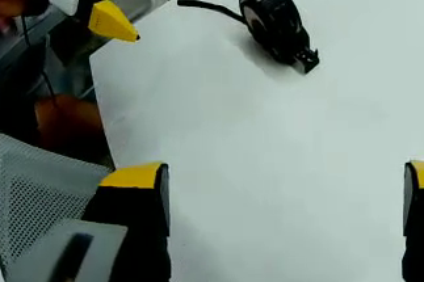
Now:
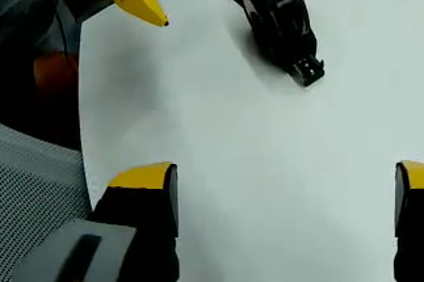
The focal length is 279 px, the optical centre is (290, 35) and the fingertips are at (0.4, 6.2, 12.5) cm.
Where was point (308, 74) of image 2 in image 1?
[307, 62]
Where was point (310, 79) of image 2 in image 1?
[309, 66]
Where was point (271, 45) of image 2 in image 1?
[273, 45]
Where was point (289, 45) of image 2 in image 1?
[288, 42]
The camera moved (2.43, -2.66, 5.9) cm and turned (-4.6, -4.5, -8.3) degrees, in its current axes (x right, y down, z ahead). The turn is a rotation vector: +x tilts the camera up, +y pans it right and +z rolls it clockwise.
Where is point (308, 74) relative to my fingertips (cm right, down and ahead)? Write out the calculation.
Same point in image 1: (307, 62)
Lens distortion: small
With the camera's turn undone = (307, 62) rotated by (4.6, 4.5, 8.3) degrees = (326, 43)
Shift in y = 43 - 74 = -31 px
Pixels from centre = 43 - 35 = 8 px
Depth = (focal length * move down - pixels from centre * move ahead) / shift = (279 * (-2.66) - 8 * 5.9) / (-31) = (-742.14 - 47.2) / (-31) = -789.34 / (-31) = 25.5 cm
Right of the camera = (x - centre x) * depth / focal length = (308 - 290) * 25.5 / 279 = 1.6 cm
Down from the camera = (y - centre y) * depth / focal length = (74 - 35) * 25.5 / 279 = 3.6 cm
From the fingertips = (right, down, depth) - fingertips = (1.6, 3.6, 25.5) - (0.4, 6.2, 12.5) = (1.2, -2.6, 13.0) cm
Would closing now pinch that exact spot? no
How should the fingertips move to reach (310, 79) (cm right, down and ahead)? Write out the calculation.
Same point in image 1: (309, 66)
Lens distortion: small
With the camera's turn undone = (309, 66) rotated by (4.6, 4.5, 8.3) degrees = (328, 48)
Shift in y = 48 - 79 = -31 px
Pixels from centre = 48 - 35 = 13 px
Depth = (focal length * move down - pixels from centre * move ahead) / shift = (279 * (-2.66) - 13 * 5.9) / (-31) = (-742.14 - 76.7) / (-31) = -818.84 / (-31) = 26.4 cm
Right of the camera = (x - centre x) * depth / focal length = (310 - 290) * 26.4 / 279 = 1.9 cm
Down from the camera = (y - centre y) * depth / focal length = (79 - 35) * 26.4 / 279 = 4.2 cm
From the fingertips = (right, down, depth) - fingertips = (1.9, 4.2, 26.4) - (0.4, 6.2, 12.5) = (1.5, -2.0, 13.9) cm
Would closing now pinch that exact spot? no
